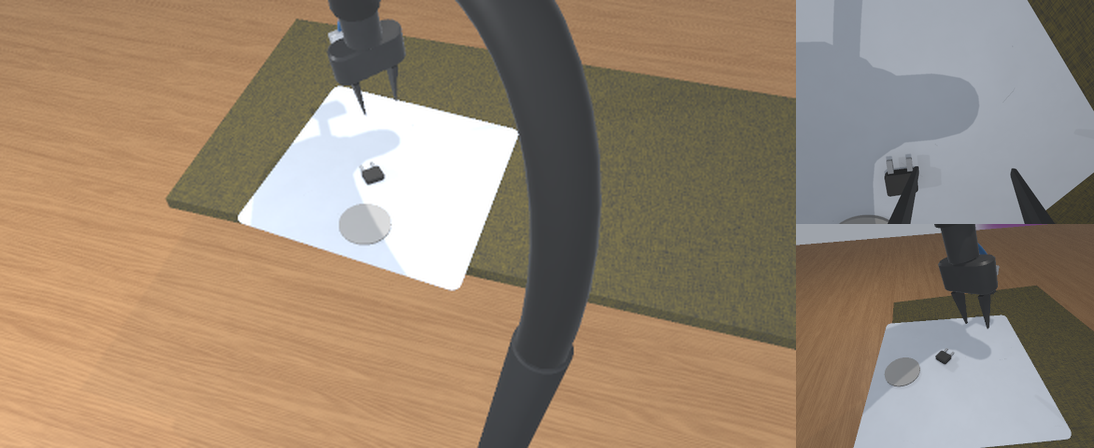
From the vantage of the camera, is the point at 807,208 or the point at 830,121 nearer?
the point at 830,121

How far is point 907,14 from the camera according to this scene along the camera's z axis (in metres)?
0.165

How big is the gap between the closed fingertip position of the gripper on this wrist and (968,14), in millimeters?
142

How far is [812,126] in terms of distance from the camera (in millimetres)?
186

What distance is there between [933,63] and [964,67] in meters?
0.032

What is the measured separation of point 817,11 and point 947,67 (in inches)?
4.80

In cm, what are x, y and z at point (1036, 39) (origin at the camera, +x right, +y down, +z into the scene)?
(9.7, -7.8, 19.3)

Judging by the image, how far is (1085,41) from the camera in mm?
205

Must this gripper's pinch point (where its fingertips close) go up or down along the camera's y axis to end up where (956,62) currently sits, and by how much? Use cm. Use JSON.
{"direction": "up", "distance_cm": 9.0}

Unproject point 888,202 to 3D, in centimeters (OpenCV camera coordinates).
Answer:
(-7.3, 11.8, 23.6)

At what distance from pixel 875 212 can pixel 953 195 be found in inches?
4.16

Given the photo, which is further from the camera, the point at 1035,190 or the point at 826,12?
the point at 1035,190

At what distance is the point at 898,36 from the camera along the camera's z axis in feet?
0.558

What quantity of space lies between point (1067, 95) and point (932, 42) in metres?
0.179

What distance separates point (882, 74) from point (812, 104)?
0.074 metres

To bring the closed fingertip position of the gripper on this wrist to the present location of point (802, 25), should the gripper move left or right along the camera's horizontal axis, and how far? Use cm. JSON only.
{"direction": "left", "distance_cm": 13.4}

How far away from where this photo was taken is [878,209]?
0.237 meters

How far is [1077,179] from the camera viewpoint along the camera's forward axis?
28.3 cm

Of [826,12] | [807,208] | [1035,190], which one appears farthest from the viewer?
[1035,190]

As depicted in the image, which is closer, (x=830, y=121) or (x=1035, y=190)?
(x=830, y=121)

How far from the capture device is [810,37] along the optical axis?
158mm

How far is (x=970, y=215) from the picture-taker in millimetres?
271

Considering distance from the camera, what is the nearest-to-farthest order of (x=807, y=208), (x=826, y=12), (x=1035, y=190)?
(x=826, y=12) → (x=807, y=208) → (x=1035, y=190)

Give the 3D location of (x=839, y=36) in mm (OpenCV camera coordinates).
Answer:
(-94, -67, 162)

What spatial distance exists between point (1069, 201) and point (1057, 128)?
0.493 ft

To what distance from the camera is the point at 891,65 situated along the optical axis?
17.8 cm

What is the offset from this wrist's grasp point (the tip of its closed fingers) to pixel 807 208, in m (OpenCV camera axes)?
(-0.179, 0.077, 0.098)
